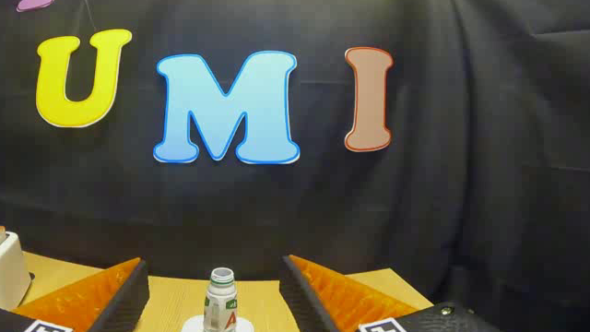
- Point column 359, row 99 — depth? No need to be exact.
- 29 inches.
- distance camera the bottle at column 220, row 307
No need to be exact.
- 17 inches.
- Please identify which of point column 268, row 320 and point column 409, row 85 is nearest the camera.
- Point column 268, row 320.
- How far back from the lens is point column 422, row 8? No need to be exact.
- 29 inches.
